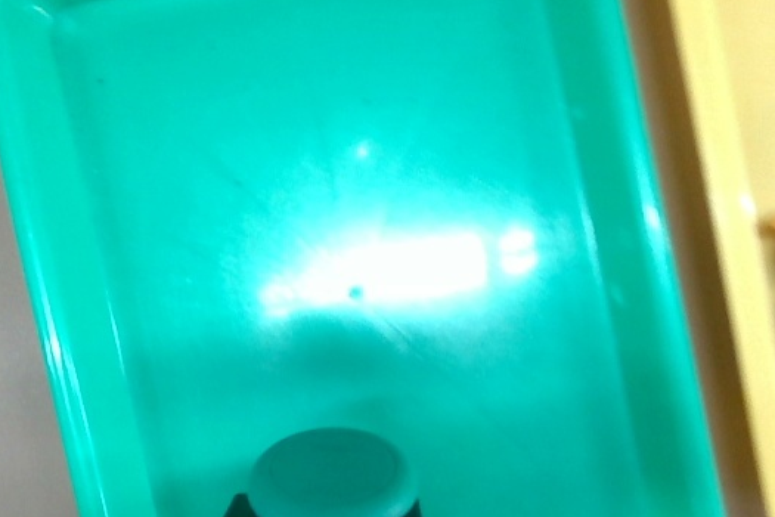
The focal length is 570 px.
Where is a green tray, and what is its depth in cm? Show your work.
Location: (84, 409)
Opposite edges: (46, 366), (669, 238)
Apparent size = √((669 − 46)² + (366 − 238)²) = 636 px
Real size ≈ 25.4 cm
Depth = focal length × real size / apparent size = 570 × 25.4 / 636 = 22.8 cm
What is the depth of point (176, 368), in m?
0.251
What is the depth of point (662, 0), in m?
0.226
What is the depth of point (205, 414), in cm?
25.1
